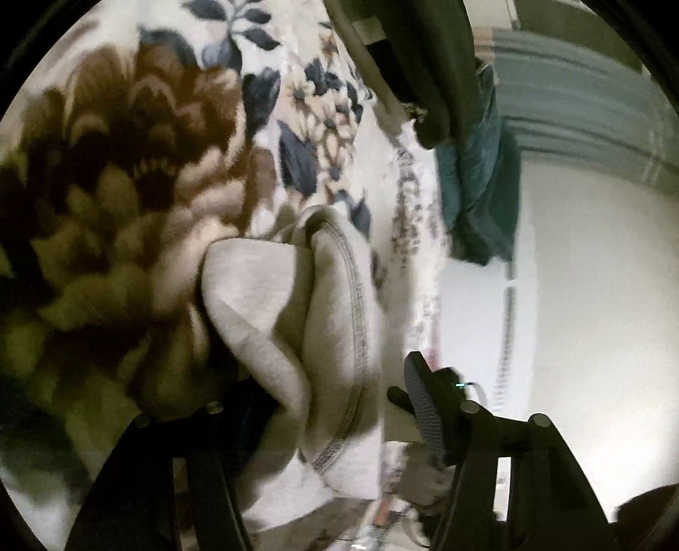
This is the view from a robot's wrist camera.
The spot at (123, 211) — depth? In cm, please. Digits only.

6.4

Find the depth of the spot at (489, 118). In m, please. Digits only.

0.577

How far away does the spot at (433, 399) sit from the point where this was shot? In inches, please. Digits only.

3.3

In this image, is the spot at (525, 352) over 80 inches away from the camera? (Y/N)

N

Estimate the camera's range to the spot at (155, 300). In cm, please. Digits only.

8.1

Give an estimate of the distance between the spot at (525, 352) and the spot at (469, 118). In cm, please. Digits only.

98.8

